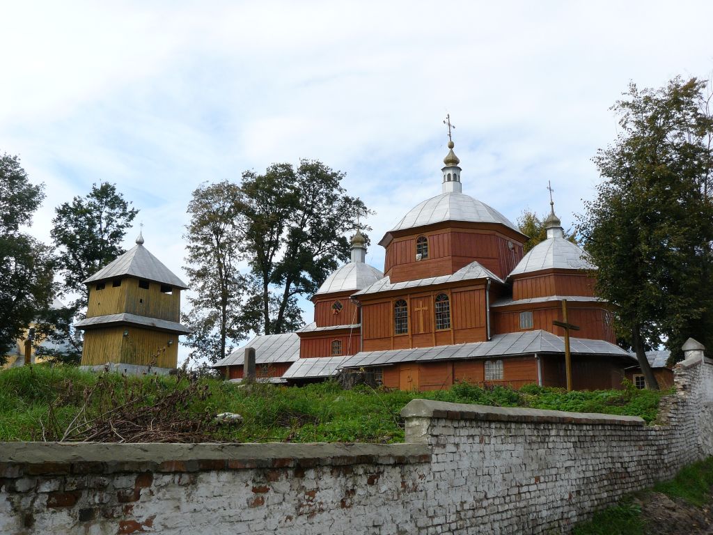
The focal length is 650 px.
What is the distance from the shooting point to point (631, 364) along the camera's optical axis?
2516cm

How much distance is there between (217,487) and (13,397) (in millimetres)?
6842

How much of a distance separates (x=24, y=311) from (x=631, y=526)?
28.8 metres

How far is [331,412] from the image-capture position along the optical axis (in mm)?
10656

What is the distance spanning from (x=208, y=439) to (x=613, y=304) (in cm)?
1626

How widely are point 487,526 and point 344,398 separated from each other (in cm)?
563

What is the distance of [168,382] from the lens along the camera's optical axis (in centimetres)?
1169

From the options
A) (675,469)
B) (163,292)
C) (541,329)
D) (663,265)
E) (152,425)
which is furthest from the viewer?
(163,292)

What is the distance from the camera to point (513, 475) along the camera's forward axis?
8055 millimetres

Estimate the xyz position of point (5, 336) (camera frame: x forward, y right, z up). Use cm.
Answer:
(3052, -1647, -325)

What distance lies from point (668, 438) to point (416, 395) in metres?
5.20

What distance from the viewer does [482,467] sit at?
7.46 metres

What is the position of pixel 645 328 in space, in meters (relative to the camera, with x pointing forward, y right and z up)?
(19.77, 8.79, -1.85)

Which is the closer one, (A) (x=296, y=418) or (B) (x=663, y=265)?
(A) (x=296, y=418)

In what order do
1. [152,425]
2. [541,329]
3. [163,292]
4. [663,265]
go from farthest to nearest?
[163,292], [541,329], [663,265], [152,425]

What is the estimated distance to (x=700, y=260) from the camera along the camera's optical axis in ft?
63.3

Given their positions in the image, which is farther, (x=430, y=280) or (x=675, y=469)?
(x=430, y=280)

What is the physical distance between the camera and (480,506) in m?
7.28

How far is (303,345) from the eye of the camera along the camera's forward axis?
106 feet

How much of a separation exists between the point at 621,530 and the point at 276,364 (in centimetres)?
2509

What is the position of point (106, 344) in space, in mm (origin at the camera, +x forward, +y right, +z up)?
(28094, -10776, -3321)

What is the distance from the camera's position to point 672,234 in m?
18.7
